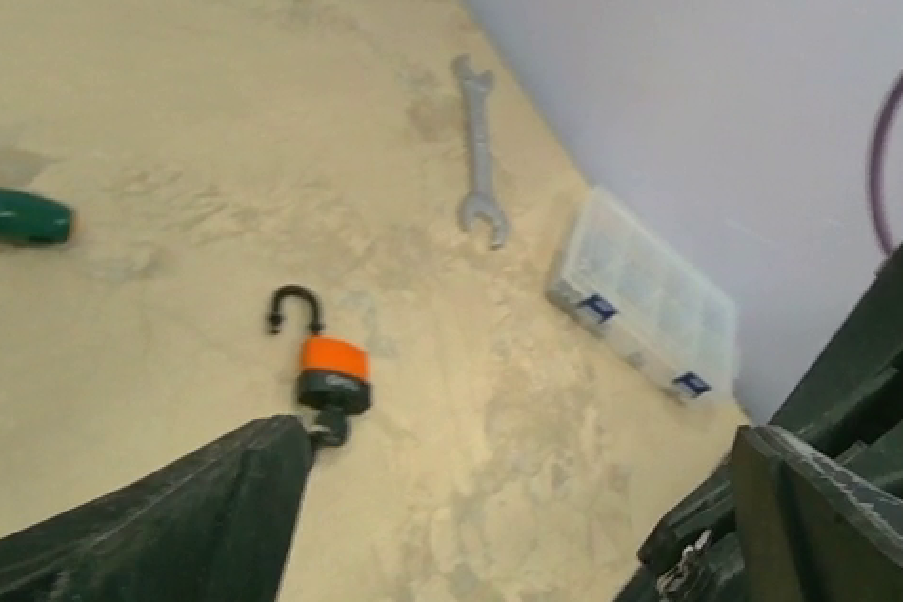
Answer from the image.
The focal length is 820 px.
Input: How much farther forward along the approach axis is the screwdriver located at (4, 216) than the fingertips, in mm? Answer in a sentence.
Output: The forward distance from the fingertips along the gripper's pointing direction to the screwdriver located at (4, 216) is 232 mm.
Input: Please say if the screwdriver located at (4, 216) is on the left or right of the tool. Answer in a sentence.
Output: From the hand's current position, the screwdriver located at (4, 216) is to the left.
